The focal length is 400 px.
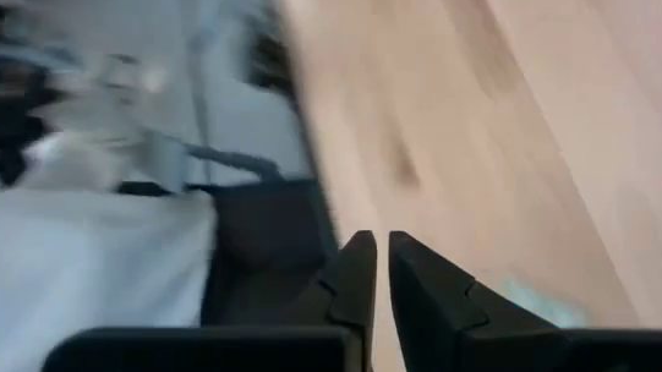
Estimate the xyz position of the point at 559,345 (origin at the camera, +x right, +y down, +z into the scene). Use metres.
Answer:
(0.021, 0.014, 0.035)

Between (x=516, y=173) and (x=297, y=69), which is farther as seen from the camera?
(x=297, y=69)

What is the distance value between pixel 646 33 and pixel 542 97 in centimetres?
5.8

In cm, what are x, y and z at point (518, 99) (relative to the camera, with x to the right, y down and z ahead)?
(12.0, -5.5, 24.9)

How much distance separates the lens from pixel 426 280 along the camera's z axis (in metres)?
0.07

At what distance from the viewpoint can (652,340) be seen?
0.03 metres

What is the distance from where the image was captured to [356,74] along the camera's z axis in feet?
1.17

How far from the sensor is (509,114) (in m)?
0.25

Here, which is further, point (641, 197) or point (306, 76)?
point (306, 76)

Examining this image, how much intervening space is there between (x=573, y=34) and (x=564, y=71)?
21 millimetres

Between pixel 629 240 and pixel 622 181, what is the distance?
0.102ft

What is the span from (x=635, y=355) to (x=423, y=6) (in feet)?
1.04

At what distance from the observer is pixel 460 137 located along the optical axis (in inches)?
10.97

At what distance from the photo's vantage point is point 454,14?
0.940ft

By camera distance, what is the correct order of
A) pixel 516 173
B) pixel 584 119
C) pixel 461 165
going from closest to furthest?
pixel 584 119 < pixel 516 173 < pixel 461 165

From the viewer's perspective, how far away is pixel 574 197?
0.22 meters

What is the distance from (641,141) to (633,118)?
1.3cm

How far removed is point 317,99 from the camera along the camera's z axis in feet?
1.30

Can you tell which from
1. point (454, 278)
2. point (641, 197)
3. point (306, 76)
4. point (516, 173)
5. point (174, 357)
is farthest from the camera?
point (306, 76)

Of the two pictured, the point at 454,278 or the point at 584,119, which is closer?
the point at 454,278

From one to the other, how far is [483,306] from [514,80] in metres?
0.23

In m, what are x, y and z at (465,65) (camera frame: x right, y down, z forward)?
(0.096, -0.086, 0.278)

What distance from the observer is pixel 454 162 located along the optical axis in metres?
0.28
